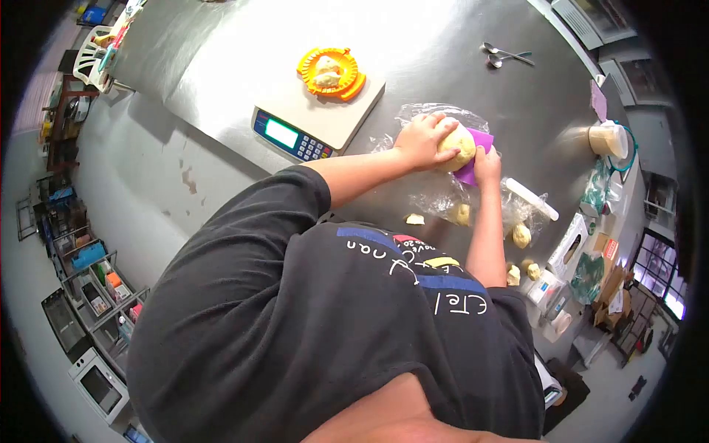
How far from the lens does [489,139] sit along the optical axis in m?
0.370

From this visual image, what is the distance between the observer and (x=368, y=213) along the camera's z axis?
46.9 cm

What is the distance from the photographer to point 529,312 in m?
0.634

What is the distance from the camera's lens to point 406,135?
37.9 cm

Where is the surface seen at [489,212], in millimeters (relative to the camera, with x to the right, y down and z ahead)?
(253, -25, 347)

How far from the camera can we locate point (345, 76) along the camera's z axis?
1.135 ft

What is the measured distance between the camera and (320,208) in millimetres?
298

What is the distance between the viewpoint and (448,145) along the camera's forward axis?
1.230ft

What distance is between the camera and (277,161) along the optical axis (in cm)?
47.3

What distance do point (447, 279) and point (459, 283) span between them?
0.048 feet

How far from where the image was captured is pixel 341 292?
5.83 inches

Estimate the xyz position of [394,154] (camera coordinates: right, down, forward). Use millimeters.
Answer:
(80, -123, 369)

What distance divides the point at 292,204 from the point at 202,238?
0.392ft

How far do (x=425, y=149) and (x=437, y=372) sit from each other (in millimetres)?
341

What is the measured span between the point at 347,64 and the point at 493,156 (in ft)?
1.082

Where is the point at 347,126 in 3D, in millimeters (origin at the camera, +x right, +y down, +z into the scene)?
(0, -181, 384)
